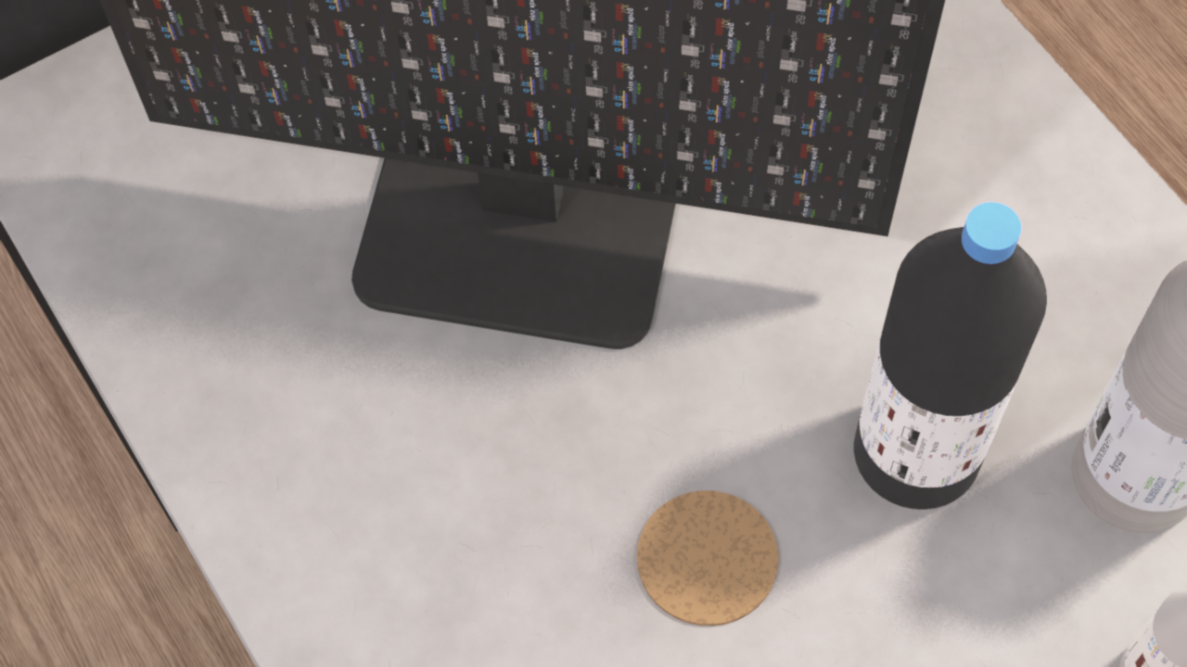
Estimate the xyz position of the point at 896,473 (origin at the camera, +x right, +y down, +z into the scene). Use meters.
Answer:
(0.200, 0.093, 1.259)

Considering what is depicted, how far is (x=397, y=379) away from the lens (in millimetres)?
1350

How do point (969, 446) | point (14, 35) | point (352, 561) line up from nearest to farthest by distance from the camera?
1. point (969, 446)
2. point (352, 561)
3. point (14, 35)

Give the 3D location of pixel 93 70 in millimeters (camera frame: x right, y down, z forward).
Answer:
(-386, -203, 1473)

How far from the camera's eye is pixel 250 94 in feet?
4.252

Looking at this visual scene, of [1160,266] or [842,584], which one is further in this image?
[1160,266]

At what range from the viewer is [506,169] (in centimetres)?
132.0

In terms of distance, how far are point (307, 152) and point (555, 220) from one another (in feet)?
0.658

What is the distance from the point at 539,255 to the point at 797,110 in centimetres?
26.8

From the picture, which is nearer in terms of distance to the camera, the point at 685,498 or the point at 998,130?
the point at 685,498

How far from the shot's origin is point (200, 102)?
131.9cm

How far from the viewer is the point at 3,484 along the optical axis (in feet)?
7.647

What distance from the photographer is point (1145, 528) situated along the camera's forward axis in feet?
4.202

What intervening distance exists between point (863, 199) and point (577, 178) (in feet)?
0.646

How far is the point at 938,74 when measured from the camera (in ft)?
4.782

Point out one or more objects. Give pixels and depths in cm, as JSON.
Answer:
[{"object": "coaster", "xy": [708, 558], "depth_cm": 128.2}, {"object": "bottle", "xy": [949, 359], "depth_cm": 109.6}]

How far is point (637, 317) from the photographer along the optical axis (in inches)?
53.45

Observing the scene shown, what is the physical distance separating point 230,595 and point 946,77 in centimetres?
65.7
